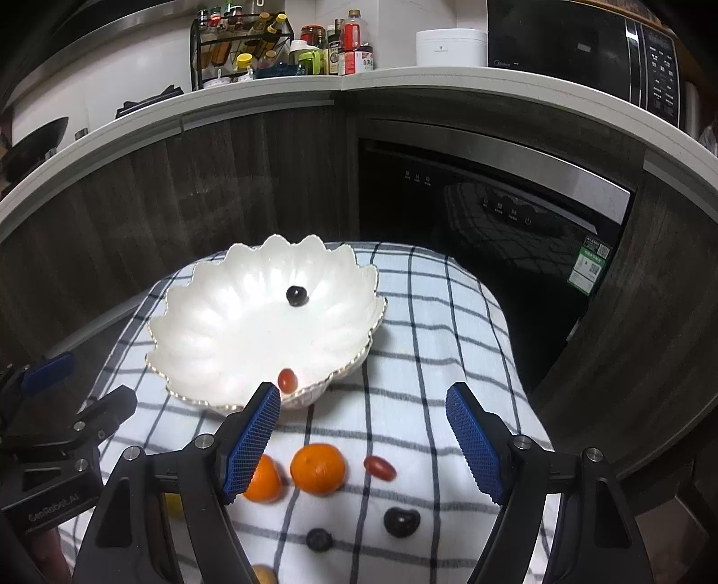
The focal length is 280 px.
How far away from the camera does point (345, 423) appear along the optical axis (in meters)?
0.253

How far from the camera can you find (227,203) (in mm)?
533

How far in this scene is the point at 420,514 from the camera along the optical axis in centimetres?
17.9

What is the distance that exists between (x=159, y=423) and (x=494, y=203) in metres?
0.576

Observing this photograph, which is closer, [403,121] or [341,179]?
[403,121]

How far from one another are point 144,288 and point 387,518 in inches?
25.73

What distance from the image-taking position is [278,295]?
0.389m

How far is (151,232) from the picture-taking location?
0.447 meters

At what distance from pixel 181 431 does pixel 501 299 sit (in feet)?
1.798

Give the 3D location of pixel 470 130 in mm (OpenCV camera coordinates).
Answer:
(180, -300, 371)

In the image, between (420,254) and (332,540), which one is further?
(420,254)

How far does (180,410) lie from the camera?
0.249 metres

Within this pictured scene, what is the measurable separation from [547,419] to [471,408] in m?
0.567

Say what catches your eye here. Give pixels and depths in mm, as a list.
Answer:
- dark cherry (402, 521): 162 mm
- blueberry (320, 539): 155 mm

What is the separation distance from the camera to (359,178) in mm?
665

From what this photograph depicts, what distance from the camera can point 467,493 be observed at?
186mm

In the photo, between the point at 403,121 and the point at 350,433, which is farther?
the point at 403,121

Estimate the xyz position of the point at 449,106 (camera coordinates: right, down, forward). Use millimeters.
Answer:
(152, -355, 371)
